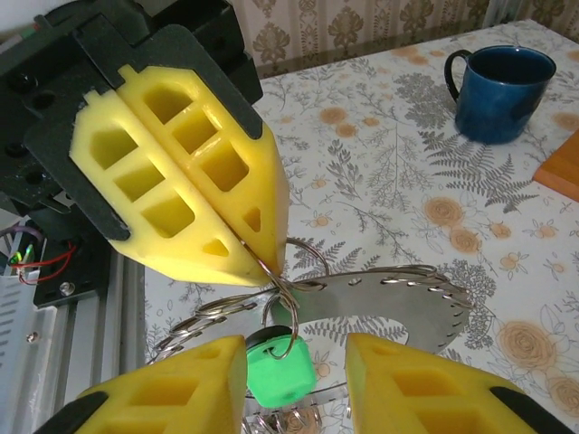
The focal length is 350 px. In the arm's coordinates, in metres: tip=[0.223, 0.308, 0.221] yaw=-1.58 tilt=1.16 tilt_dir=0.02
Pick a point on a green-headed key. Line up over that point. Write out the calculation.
Green-headed key: pixel (279, 371)
Going straight down, the gripper lands at: (303, 384)
Offset right in the picture ≈ -0.007 m
Offset up in the picture ≈ 0.004 m
Picture right, in the arm's axes = (cos(yaw), sin(yaw)) = (cos(-1.58), sin(-1.58)) = (-0.009, -1.000)
Picture up, in the arm's axes = (-sin(yaw), cos(yaw)) = (1.000, -0.009)
Move = offset right · picture right + offset up · picture up = -0.007 · (-0.009, -1.000) + 0.004 · (1.000, -0.009) = (0.004, 0.007) m
Target = tip + move = (0.223, 0.308) + (0.004, 0.007) = (0.227, 0.315) m
Distance to move = √(0.004² + 0.007²) = 0.008 m
Lined up to begin with (within 0.02 m)? 0.008 < 0.02, so yes
